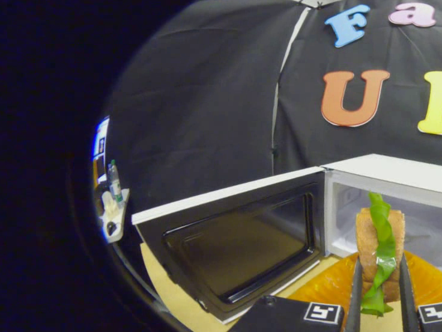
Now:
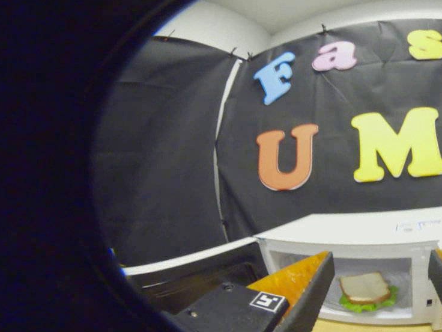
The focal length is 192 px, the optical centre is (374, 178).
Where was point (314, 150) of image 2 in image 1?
[383, 94]
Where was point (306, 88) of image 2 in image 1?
[381, 37]
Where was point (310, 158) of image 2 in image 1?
[376, 101]
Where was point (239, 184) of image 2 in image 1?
[297, 118]
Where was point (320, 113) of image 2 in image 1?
[393, 62]
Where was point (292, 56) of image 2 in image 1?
[366, 8]
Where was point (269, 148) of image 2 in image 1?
[336, 86]
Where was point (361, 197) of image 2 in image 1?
[420, 148]
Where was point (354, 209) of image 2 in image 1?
[411, 159]
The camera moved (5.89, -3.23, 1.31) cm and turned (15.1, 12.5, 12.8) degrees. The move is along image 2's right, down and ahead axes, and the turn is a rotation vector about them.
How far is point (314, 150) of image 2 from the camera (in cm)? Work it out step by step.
In image 1: (383, 94)
Lens distortion: too large to triangulate
Depth by eye ~ 74.9 cm
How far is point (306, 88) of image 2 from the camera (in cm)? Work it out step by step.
In image 1: (381, 37)
Lens distortion: too large to triangulate
Depth by eye ~ 78.7 cm
